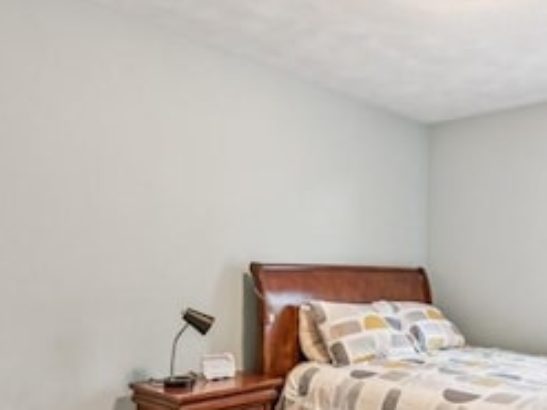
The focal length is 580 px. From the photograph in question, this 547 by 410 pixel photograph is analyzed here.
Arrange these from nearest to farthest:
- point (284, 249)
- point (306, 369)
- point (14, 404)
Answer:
point (14, 404) → point (306, 369) → point (284, 249)

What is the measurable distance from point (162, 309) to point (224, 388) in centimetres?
55

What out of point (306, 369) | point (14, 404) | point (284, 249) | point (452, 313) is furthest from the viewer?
point (452, 313)

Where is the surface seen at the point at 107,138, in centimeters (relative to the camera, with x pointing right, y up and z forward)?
(-72, 28, 285)

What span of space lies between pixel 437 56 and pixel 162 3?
1427mm

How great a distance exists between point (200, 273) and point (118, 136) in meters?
0.77

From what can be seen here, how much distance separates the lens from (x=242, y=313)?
324 centimetres

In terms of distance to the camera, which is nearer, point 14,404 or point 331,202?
point 14,404

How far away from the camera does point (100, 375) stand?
8.87 feet

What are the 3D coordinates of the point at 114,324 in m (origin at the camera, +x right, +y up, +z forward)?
(-0.70, -0.57, 2.77)

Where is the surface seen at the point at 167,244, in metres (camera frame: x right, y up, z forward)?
(-0.49, -0.22, 2.98)

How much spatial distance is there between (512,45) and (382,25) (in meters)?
0.71

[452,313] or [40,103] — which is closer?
[40,103]

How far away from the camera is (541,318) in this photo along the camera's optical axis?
363cm

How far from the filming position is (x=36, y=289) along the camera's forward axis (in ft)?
8.48

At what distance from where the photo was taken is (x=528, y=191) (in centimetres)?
382

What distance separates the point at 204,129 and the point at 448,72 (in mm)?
1451

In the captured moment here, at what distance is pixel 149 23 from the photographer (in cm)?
303

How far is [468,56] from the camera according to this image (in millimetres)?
3155

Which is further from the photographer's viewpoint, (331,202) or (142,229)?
(331,202)

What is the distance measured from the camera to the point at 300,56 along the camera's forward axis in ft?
10.9

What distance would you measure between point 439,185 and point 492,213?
538mm

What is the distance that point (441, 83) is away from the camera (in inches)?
142
